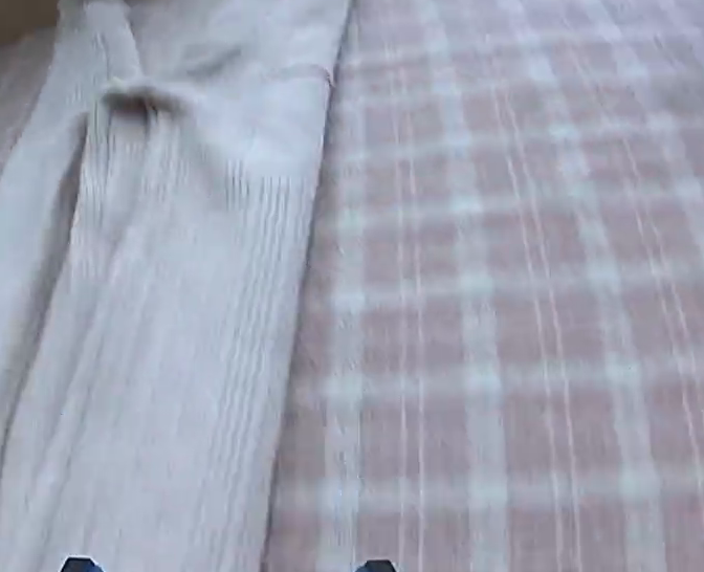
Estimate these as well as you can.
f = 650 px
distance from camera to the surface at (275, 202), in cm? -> 28.3cm, roughly.
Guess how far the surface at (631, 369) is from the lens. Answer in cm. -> It's roughly 21.2cm from the lens.
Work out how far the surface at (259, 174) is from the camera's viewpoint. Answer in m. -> The camera is 0.291m from the surface at (259, 174).
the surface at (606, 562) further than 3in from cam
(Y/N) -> Y
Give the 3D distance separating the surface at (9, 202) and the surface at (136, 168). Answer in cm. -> Roughly 7.5cm in a straight line.
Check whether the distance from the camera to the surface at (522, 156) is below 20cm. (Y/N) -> N
